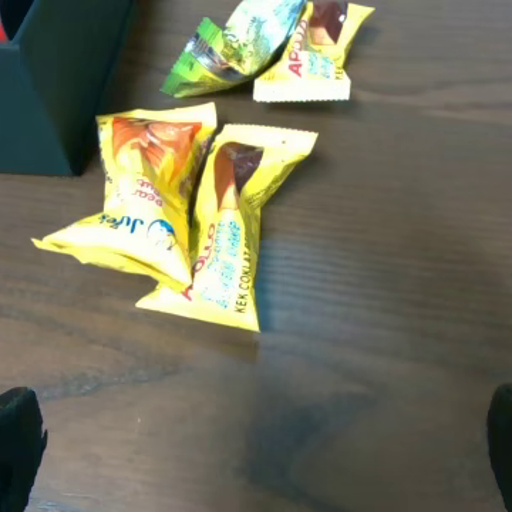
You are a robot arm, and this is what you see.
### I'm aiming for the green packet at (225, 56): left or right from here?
Left.

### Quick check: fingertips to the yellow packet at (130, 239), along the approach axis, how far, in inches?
3.8 in.

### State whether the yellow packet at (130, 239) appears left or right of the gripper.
Left.

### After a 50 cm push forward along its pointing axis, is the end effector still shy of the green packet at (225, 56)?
No.

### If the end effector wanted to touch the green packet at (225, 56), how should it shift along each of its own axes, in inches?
Left 0.8 in, up 2.6 in, forward 8.2 in.

